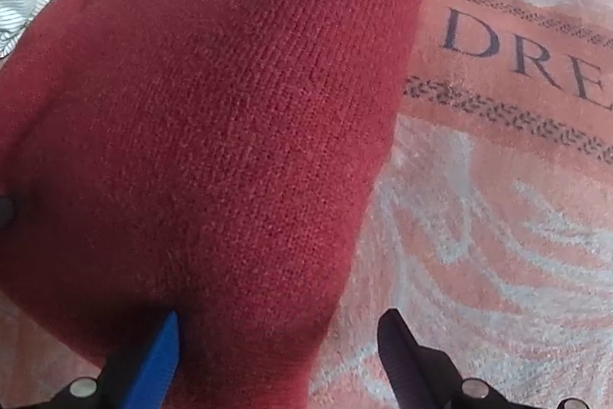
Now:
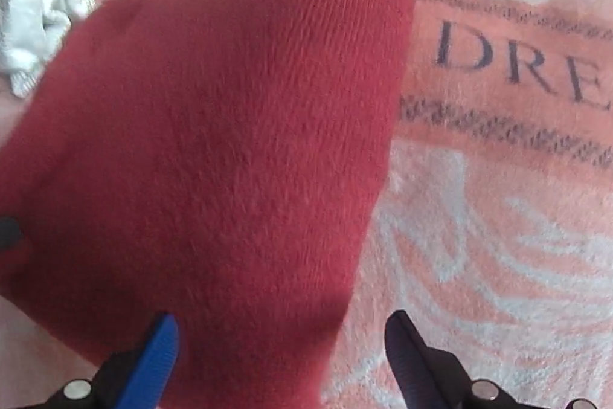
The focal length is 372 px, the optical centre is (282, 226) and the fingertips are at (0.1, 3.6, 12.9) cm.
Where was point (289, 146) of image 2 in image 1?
[293, 93]
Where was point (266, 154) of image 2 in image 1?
[267, 100]
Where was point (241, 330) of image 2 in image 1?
[223, 297]
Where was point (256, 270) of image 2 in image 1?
[247, 227]
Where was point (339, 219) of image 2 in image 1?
[343, 178]
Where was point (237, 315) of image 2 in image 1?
[220, 278]
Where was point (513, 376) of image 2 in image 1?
[518, 370]
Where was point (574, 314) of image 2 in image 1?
[579, 307]
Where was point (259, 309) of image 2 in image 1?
[247, 273]
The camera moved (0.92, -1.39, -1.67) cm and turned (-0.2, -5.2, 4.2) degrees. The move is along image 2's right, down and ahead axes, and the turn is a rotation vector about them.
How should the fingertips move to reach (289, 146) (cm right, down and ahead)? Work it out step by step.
Match in image 1: (293, 93)
Lens distortion: small
Without the rotation = (293, 93) rotated by (0.2, 5.2, -4.2) degrees = (317, 89)
Parallax in y = 89 - 146 = -57 px
Pixels from centre = 89 - 226 = -137 px
Depth = (focal length * move down - pixels from centre * move ahead) / parallax = (372 * (-1.39) - (-137) * (-1.67)) / (-57) = (-517.08 - 228.79) / (-57) = -745.87 / (-57) = 13.1 cm
Right of the camera = (x - centre x) * depth / focal length = (289 - 282) * 13.1 / 372 = 0.2 cm
Down from the camera = (y - centre y) * depth / focal length = (146 - 226) * 13.1 / 372 = -2.8 cm
Offset = (right, down, depth) - fingertips = (0.2, -2.8, 13.1) - (0.1, 3.6, 12.9) = (0.1, -6.4, 0.2) cm
Is that point where the fingertips would close? no
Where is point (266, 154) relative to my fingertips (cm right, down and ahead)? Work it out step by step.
Match in image 1: (267, 100)
Lens distortion: too large to triangulate
Depth ≈ 13.1 cm
Right of the camera = (x - centre x) * depth / focal length = (266 - 282) * 13.1 / 372 = -0.6 cm
Down from the camera = (y - centre y) * depth / focal length = (154 - 226) * 13.1 / 372 = -2.5 cm
Offset = (right, down, depth) - fingertips = (-0.6, -2.5, 13.1) - (0.1, 3.6, 12.9) = (-0.7, -6.1, 0.2) cm
Is that point where the fingertips would close? no
